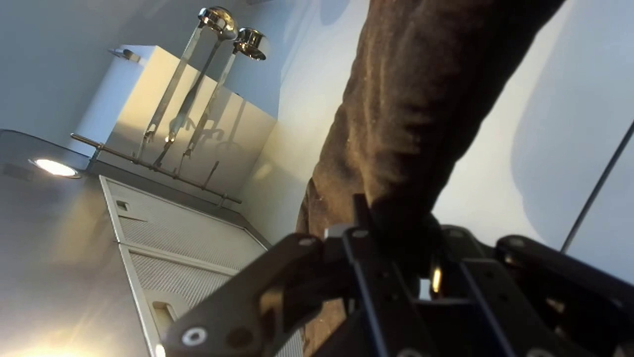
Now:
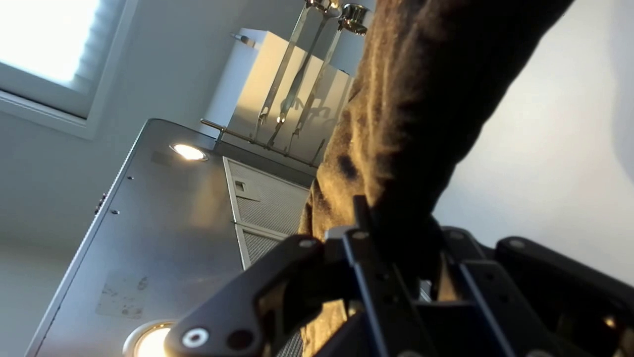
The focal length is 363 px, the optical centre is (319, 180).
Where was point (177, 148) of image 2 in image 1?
[39, 162]
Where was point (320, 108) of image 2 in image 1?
[213, 130]
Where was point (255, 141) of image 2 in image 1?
[139, 161]
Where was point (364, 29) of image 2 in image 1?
[260, 54]
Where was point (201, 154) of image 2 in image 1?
[71, 171]
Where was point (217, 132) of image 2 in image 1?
[91, 149]
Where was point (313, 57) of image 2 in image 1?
[206, 77]
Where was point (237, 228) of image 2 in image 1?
[121, 248]
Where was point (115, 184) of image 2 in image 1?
out of view
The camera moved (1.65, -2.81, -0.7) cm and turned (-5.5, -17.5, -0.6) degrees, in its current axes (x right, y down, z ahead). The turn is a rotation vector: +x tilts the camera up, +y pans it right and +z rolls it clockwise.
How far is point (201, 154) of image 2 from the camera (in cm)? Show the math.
Same point in image 1: (71, 171)
Lens distortion: small
Without the rotation = (71, 171) rotated by (5.5, 17.5, 0.6) degrees = (208, 138)
Shift in y = 138 - 154 = -16 px
Pixels from centre = 138 - 180 = -42 px
Depth = (focal length * move down - pixels from centre * move ahead) / shift = (363 * (-2.81) - (-42) * (-0.7)) / (-16) = (-1020.03 - 29.4) / (-16) = -1049.43 / (-16) = 65.6 cm
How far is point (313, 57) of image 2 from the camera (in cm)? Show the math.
Same point in image 1: (206, 77)
Lens distortion: small
Without the rotation = (206, 77) rotated by (5.5, 17.5, 0.6) degrees = (320, 43)
Shift in y = 43 - 57 = -14 px
Pixels from centre = 43 - 180 = -137 px
Depth = (focal length * move down - pixels from centre * move ahead) / shift = (363 * (-2.81) - (-137) * (-0.7)) / (-14) = (-1020.03 - 95.9) / (-14) = -1115.93 / (-14) = 79.7 cm
